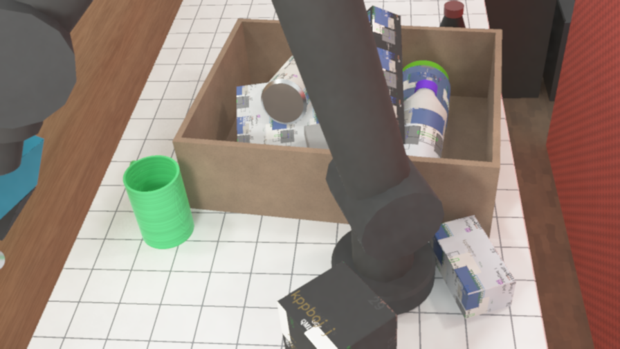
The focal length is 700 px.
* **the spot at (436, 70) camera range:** 40.0 inches
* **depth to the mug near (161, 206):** 33.6 inches
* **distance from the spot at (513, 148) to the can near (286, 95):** 61.2 inches
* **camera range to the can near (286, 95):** 36.9 inches
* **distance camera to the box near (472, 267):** 31.0 inches
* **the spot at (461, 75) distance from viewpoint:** 42.0 inches
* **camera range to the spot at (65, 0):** 18.7 inches
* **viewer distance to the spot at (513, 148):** 91.3 inches
